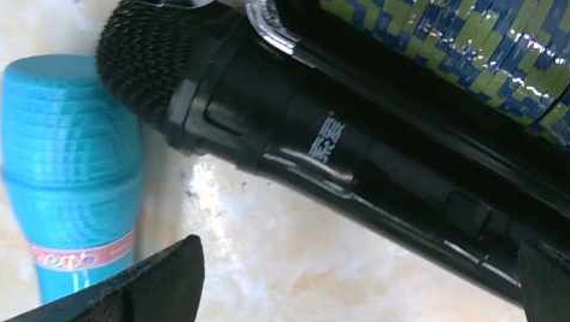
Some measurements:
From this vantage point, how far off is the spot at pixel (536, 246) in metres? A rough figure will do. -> 0.13
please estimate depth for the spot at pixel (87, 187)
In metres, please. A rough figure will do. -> 0.19
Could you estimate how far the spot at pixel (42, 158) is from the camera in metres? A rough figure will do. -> 0.18
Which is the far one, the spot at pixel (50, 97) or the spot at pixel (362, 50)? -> spot at pixel (50, 97)
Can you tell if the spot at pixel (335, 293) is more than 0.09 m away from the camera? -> Yes
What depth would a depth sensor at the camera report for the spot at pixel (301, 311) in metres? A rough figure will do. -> 0.22
